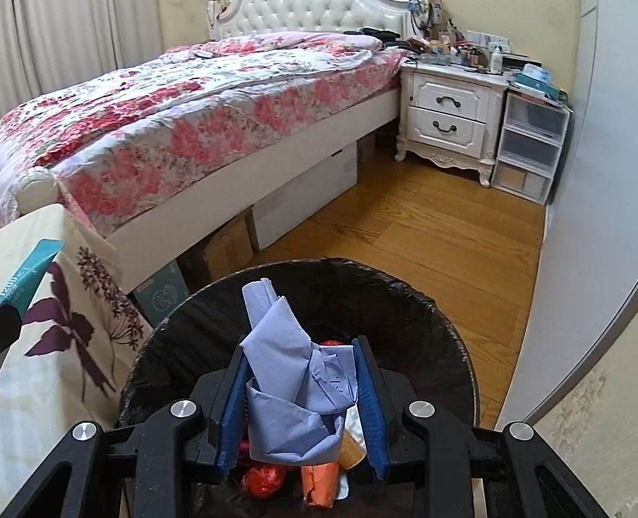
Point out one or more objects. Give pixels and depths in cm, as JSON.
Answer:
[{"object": "crumpled lilac paper", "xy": [290, 402], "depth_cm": 9.5}, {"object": "black-lined bin", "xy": [435, 326], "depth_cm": 26.6}]

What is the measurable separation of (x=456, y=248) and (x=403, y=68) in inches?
36.13

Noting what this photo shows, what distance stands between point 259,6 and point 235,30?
337mm

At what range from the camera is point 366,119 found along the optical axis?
1.40m

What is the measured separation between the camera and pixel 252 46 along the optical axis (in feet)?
4.84

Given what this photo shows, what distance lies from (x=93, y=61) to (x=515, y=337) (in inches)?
132.42

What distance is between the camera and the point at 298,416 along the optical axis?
0.304 feet

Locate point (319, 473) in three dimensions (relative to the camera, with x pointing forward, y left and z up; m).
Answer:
(0.233, -0.002, -0.173)

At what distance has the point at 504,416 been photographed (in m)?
0.64

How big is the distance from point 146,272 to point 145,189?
22.1cm

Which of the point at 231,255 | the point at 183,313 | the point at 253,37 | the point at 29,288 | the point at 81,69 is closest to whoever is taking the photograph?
the point at 29,288

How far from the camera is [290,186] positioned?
3.920ft

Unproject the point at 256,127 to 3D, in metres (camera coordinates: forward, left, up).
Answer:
(0.900, 0.176, 0.376)

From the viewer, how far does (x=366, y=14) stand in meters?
1.64

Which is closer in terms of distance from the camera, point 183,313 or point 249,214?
point 183,313

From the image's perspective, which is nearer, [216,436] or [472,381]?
[216,436]

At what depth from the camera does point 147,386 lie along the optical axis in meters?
0.23

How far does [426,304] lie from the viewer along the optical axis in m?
0.27
